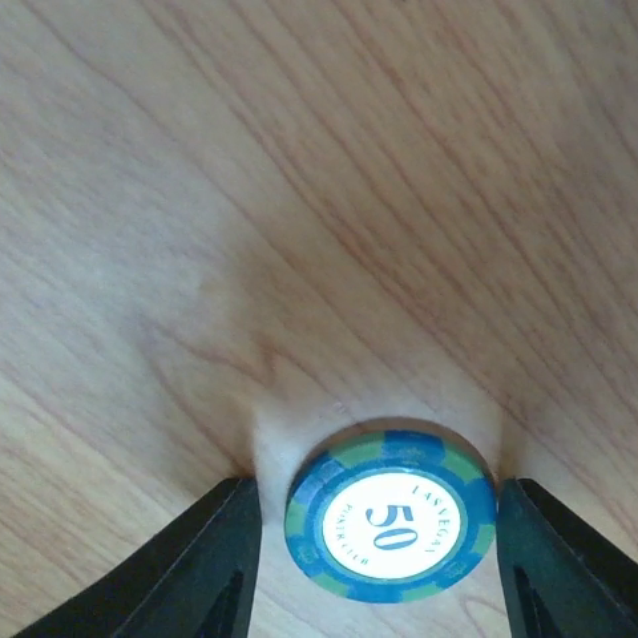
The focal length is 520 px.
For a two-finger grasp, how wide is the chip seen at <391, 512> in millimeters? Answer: around 39 millimeters
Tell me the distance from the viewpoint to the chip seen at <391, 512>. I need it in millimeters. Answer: around 94 millimeters
